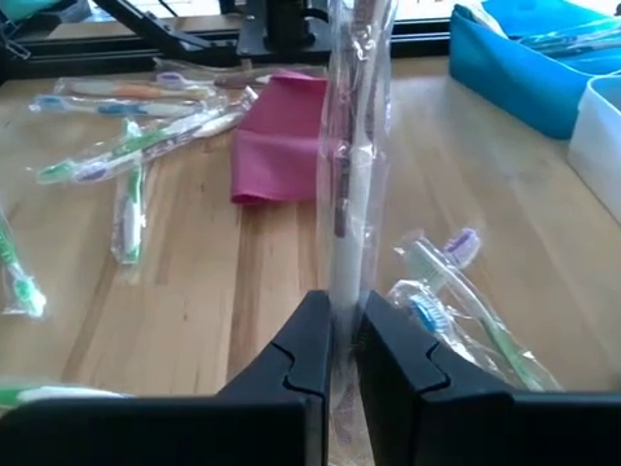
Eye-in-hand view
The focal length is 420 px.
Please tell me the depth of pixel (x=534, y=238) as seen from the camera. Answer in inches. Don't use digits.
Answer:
Twelve inches
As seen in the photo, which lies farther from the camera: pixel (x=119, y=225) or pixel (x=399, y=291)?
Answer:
Pixel (x=119, y=225)
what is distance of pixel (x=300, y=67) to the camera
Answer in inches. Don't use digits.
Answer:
Nineteen inches
